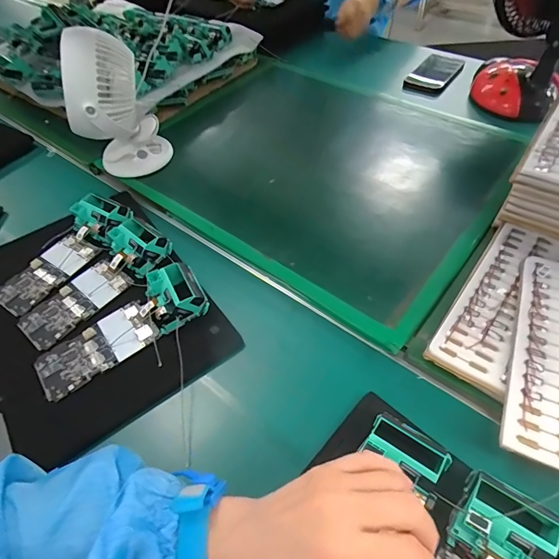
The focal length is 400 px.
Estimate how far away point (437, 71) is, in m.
0.830
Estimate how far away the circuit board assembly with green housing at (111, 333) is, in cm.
45.6
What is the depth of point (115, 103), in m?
0.518
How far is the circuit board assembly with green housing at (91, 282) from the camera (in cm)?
50.6
